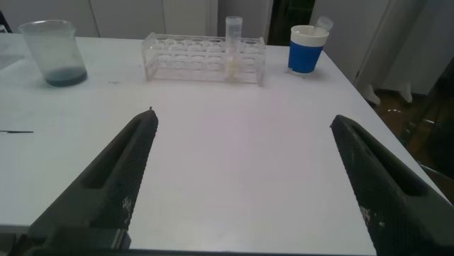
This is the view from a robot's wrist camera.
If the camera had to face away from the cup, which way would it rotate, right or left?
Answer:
left
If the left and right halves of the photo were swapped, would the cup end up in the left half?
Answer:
yes
